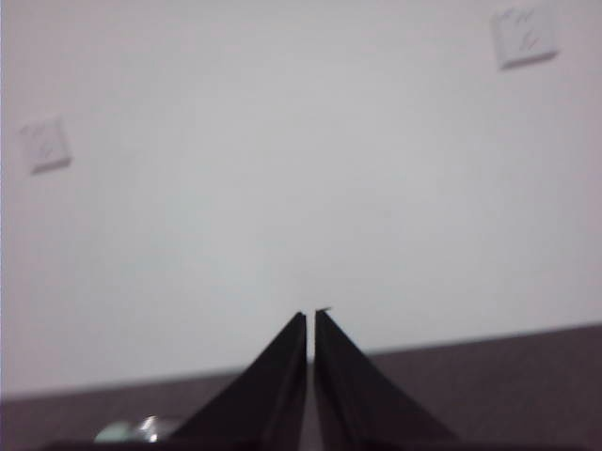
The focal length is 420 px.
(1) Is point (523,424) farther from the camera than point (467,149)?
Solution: no
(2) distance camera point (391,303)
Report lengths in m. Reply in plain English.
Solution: Somewhere near 0.793 metres.
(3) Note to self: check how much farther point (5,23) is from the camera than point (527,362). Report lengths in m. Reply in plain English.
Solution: It's 0.106 metres farther away.
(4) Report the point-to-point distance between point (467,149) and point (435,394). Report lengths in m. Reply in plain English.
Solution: Around 0.405 metres.
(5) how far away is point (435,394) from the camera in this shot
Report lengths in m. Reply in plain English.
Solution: Looks like 0.647 metres.
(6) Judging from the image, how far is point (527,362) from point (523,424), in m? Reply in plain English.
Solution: Around 0.162 metres, point to point.
